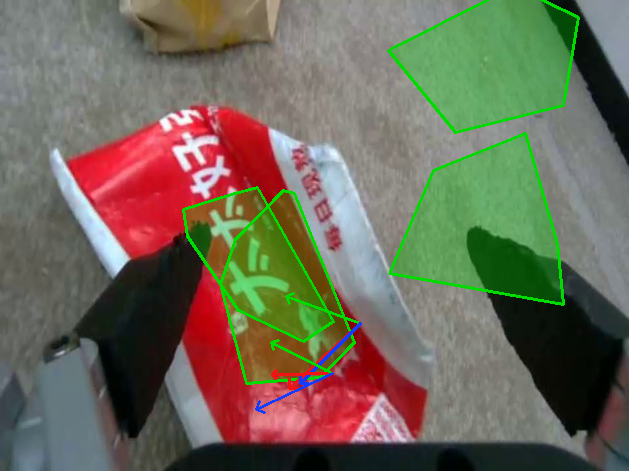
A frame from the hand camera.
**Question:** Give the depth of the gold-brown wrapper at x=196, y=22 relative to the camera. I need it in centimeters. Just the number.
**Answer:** 18.2

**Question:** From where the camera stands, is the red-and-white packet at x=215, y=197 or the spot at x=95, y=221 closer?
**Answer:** spot at x=95, y=221

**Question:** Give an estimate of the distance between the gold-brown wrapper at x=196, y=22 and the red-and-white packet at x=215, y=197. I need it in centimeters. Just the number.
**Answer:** 8.4

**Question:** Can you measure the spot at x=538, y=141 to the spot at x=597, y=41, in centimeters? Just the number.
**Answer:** 41.1

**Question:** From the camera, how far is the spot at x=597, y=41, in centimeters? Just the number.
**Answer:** 68.7

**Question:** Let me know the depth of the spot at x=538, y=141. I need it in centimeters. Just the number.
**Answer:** 46.8

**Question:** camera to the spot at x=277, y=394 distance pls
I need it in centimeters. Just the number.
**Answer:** 14.8

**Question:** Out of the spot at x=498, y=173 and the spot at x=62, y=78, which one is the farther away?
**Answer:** spot at x=498, y=173

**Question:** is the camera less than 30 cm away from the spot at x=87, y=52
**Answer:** yes

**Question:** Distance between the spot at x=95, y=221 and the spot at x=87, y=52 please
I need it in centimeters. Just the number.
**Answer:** 8.3

